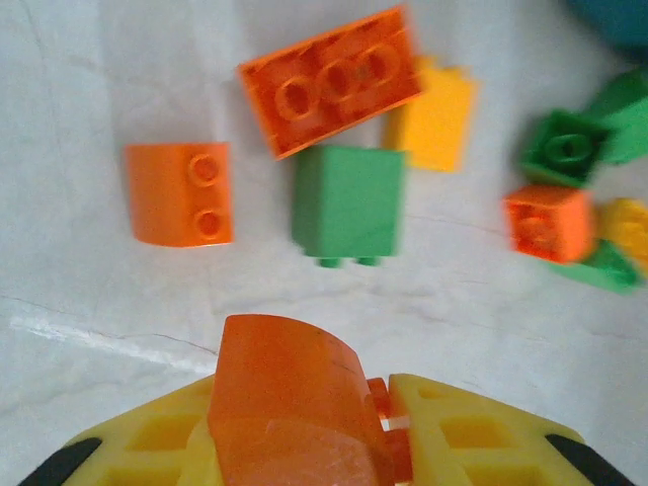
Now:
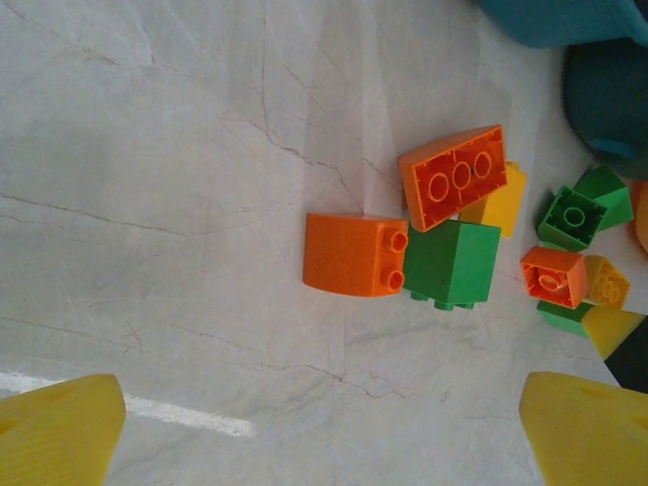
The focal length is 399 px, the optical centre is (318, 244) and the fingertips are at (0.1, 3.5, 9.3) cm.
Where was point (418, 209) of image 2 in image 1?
[262, 129]
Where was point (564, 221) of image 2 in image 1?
[553, 150]
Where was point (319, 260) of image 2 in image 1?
[139, 204]
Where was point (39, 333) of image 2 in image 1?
out of view
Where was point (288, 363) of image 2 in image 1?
[128, 332]
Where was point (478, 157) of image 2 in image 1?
[366, 55]
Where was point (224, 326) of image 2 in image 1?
[23, 285]
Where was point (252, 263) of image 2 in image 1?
[48, 209]
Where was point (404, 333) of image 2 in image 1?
[309, 299]
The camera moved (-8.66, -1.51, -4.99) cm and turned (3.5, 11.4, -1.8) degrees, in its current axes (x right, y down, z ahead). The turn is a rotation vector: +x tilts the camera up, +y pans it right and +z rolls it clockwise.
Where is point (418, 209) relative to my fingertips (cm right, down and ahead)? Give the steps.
Match in image 1: (262, 129)
Lens distortion: small
Without the rotation = (262, 129) rotated by (-3.5, -11.4, 1.8) degrees = (183, 147)
Disparity in x = 183 - 418 = -235 px
Pixels from centre = 183 - 318 = -135 px
Depth = (focal length * move right - pixels from centre * move ahead) / disparity = (399 * (-8.66) - (-135) * (-4.99)) / (-235) = (-3455.34 - 673.65) / (-235) = -4128.99 / (-235) = 17.6 cm
Right of the camera = (x - centre x) * depth / focal length = (418 - 318) * 17.6 / 399 = 4.4 cm
Down from the camera = (y - centre y) * depth / focal length = (209 - 244) * 17.6 / 399 = -1.5 cm
From the fingertips = (right, down, depth) - fingertips = (4.4, -1.5, 17.6) - (0.1, 3.5, 9.3) = (4.3, -5.0, 8.3) cm
Is that point where the fingertips would close? no
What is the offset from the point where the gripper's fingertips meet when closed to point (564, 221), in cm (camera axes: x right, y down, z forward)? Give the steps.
Match in image 1: (553, 150)
Lens distortion: small
Without the rotation = (553, 150) rotated by (-3.5, -11.4, 1.8) degrees = (456, 188)
Disparity in x = 456 - 564 = -108 px
Pixels from centre = 456 - 318 = 138 px
Depth = (focal length * move right - pixels from centre * move ahead) / disparity = (399 * (-8.66) - 138 * (-4.99)) / (-108) = (-3455.34 - (-688.62)) / (-108) = -2766.72 / (-108) = 25.6 cm
Right of the camera ≈ 16.0 cm
Down from the camera ≈ -1.5 cm
From the fingertips = (right, down, depth) - fingertips = (16.0, -1.5, 25.6) - (0.1, 3.5, 9.3) = (15.9, -5.0, 16.3) cm
Is that point where the fingertips would close? no
